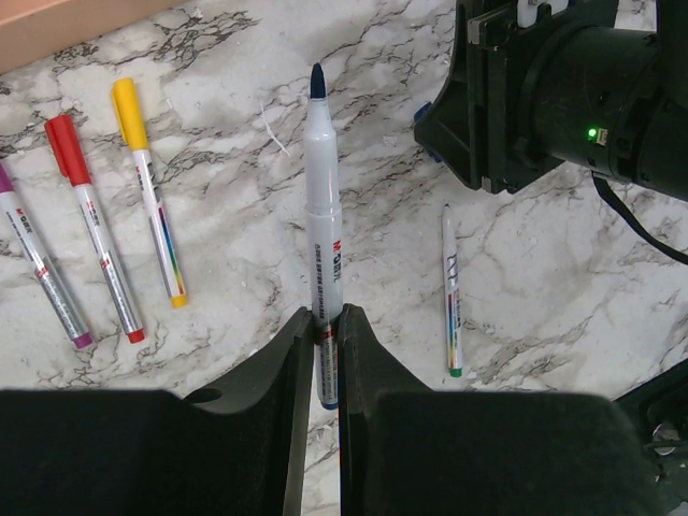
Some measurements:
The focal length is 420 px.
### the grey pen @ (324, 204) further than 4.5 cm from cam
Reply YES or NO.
YES

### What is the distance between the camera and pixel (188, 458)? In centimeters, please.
4.1 cm

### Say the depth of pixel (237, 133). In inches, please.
10.8 in

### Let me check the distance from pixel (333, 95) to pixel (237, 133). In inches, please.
2.8 in

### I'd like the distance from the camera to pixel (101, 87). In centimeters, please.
25.3 cm

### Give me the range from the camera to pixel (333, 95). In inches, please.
11.3 in

